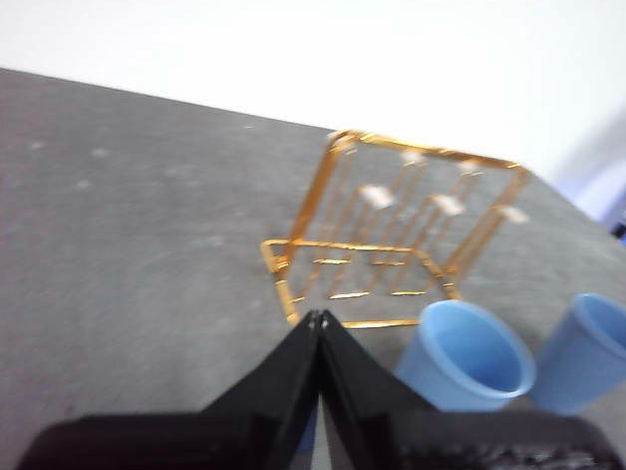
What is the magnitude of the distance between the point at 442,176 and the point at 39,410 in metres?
0.752

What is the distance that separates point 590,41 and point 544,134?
22.6 centimetres

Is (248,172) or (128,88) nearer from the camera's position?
(248,172)

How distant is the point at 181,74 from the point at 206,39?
0.215 feet

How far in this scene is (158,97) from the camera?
69.9 centimetres

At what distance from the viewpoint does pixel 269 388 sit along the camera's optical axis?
86 mm

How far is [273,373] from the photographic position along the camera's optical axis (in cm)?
9.2

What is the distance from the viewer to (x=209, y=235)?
479 mm

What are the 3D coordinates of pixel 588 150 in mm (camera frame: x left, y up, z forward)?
(-744, 229, 1219)

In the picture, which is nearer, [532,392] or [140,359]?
[140,359]

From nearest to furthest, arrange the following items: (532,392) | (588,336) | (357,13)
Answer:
1. (588,336)
2. (532,392)
3. (357,13)

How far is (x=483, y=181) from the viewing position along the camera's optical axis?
928 millimetres

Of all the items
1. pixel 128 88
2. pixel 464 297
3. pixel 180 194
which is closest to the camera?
pixel 180 194

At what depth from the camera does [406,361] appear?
33.7 centimetres

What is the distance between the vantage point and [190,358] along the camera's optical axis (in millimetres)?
352

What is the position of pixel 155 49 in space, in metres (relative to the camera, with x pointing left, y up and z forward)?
(0.230, 0.271, 0.666)

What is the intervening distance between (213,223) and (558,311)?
1.553ft

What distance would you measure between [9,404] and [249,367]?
0.160 m

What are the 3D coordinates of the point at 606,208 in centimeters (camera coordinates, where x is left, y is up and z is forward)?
(-94.5, 8.7, 145.4)

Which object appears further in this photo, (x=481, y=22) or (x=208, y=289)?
(x=481, y=22)

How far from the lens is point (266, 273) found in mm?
463

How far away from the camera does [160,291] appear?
39.5 centimetres

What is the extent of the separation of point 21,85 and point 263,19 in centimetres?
34.6
